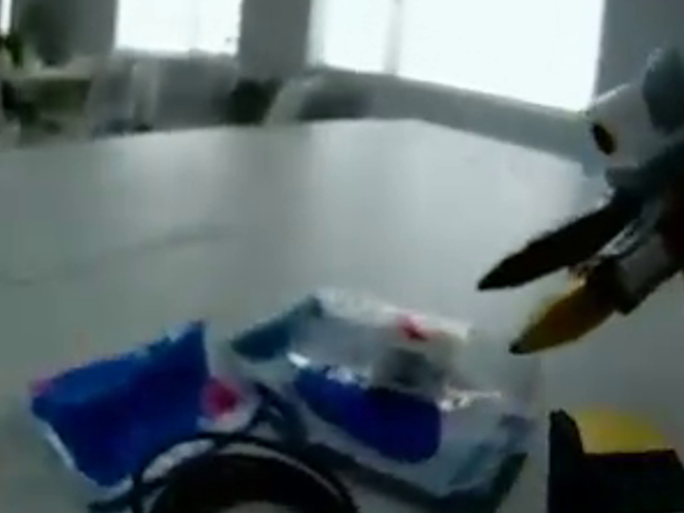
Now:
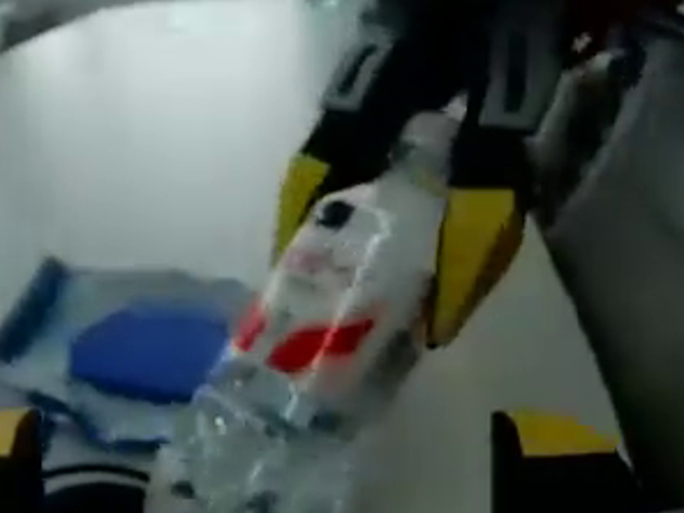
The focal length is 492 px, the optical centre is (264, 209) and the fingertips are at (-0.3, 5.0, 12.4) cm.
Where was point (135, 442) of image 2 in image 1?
[327, 450]
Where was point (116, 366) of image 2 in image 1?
[330, 392]
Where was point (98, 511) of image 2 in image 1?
[271, 490]
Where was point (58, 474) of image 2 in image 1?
[244, 442]
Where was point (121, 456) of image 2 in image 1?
[307, 452]
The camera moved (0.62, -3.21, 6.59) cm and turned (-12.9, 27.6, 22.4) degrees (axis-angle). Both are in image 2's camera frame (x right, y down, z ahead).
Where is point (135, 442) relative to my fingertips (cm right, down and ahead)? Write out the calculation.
Same point in image 1: (327, 450)
Lens distortion: noticeable, but triangulation still works here
Without the rotation = (327, 450) rotated by (12.9, -27.6, -22.4) degrees = (156, 334)
Shift in y = 334 - 442 = -108 px
Pixels from centre = 334 - 209 = 125 px
Depth = (focal length * move down - pixels from centre * move ahead) / shift = (492 * (-3.21) - 125 * 6.59) / (-108) = (-1579.32 - 823.75) / (-108) = -2403.07 / (-108) = 22.3 cm
Right of the camera ≈ -6.5 cm
Down from the camera ≈ 11.8 cm
Offset = (right, down, depth) - fingertips = (-6.5, 11.8, 22.3) - (-0.3, 5.0, 12.4) = (-6.2, 6.8, 9.9) cm
Between the fingers? no
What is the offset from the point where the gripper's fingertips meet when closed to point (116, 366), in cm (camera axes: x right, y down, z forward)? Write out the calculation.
Same point in image 1: (330, 392)
Lens distortion: noticeable, but triangulation still works here
Without the rotation = (330, 392) rotated by (12.9, -27.6, -22.4) degrees = (137, 286)
Shift in y = 286 - 366 = -80 px
Pixels from centre = 286 - 209 = 77 px
Depth = (focal length * move down - pixels from centre * move ahead) / shift = (492 * (-3.21) - 77 * 6.59) / (-80) = (-1579.32 - 507.43) / (-80) = -2086.75 / (-80) = 26.1 cm
Right of the camera ≈ -8.4 cm
Down from the camera ≈ 8.9 cm
Offset = (right, down, depth) - fingertips = (-8.4, 8.9, 26.1) - (-0.3, 5.0, 12.4) = (-8.1, 3.9, 13.7) cm
Between the fingers? no
